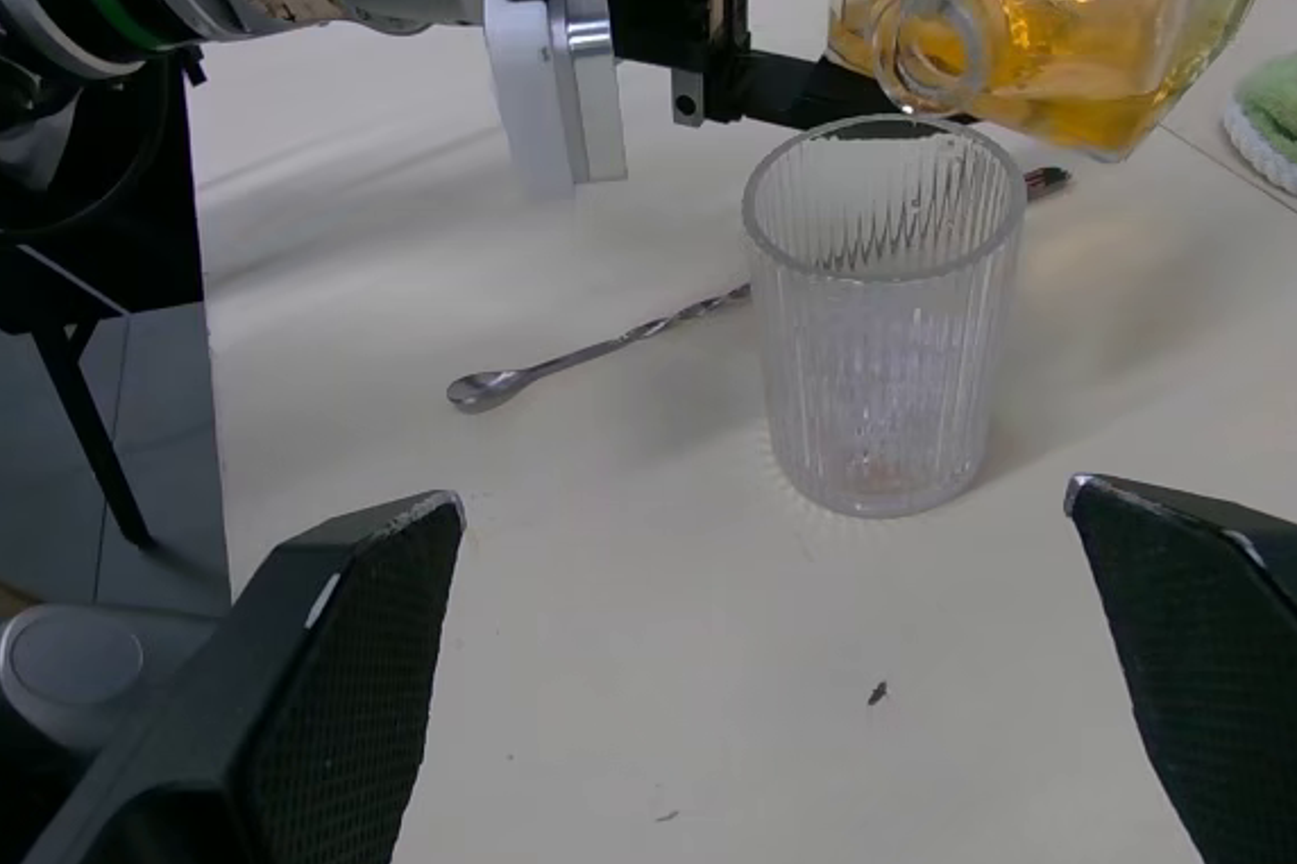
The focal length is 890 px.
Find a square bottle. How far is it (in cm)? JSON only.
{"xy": [1048, 23], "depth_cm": 20.4}
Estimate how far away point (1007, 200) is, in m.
0.210
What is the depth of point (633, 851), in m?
0.216
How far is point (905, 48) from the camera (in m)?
0.217
